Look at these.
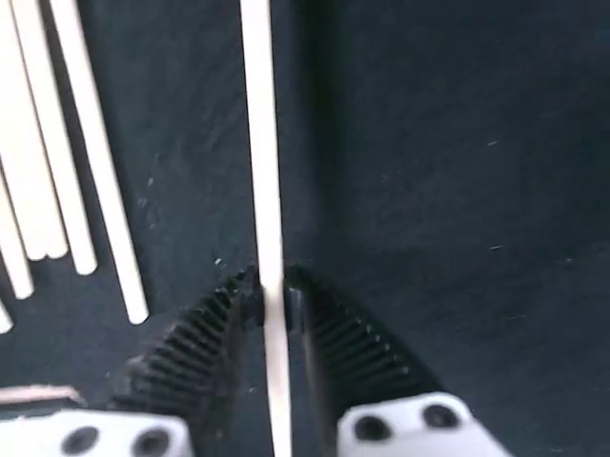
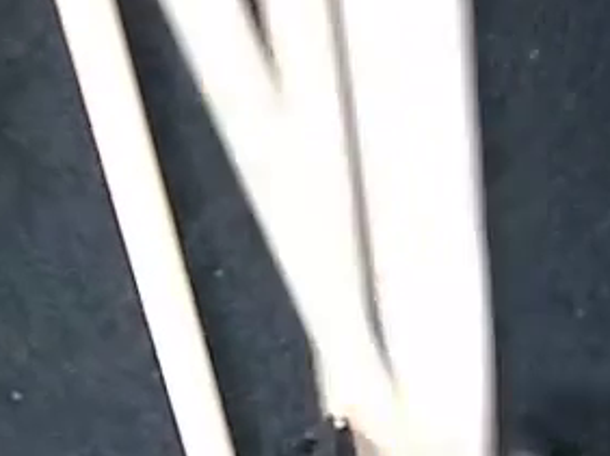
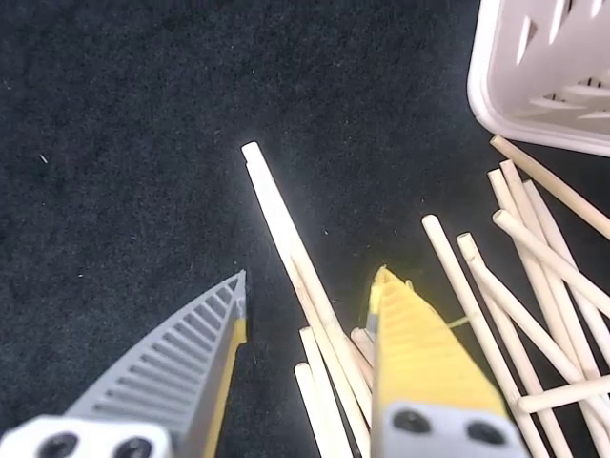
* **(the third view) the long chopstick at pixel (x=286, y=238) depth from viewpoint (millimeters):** 158
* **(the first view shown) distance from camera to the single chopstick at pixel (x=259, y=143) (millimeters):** 111
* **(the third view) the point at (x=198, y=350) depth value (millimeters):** 98
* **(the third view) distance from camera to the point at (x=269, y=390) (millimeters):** 162
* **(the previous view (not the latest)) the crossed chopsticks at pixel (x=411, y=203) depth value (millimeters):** 119
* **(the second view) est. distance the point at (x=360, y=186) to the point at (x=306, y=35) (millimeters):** 19
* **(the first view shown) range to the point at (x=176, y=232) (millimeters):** 142
